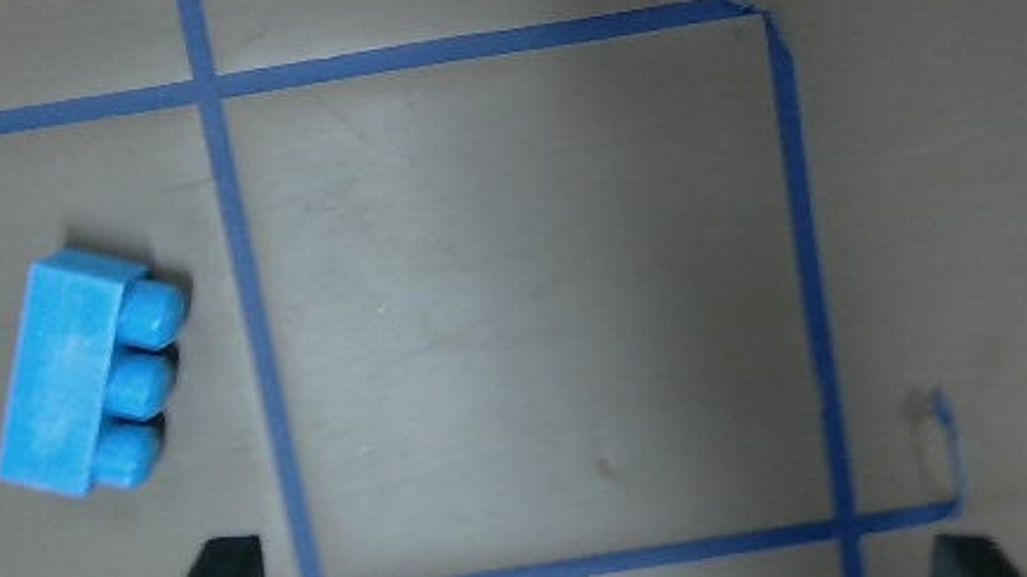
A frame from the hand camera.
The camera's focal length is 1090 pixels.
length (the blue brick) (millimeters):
98
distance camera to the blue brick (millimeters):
447
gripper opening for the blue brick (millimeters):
61
